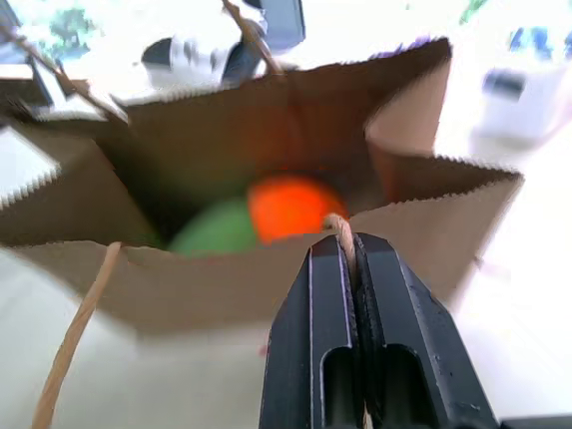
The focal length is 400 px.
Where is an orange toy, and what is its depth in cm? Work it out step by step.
Position in the image: (286, 205)
Edges: (250, 214), (335, 195)
Span in pixels = sqrt((335 - 250)^2 + (214 - 195)^2) = 87 px
Physical span ≈ 5.8 cm
Depth = focal length * physical span / span in pixels = 400 * 5.8 / 87 = 26.7 cm
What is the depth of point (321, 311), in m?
0.068
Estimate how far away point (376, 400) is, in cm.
6.3
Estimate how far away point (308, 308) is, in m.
0.070
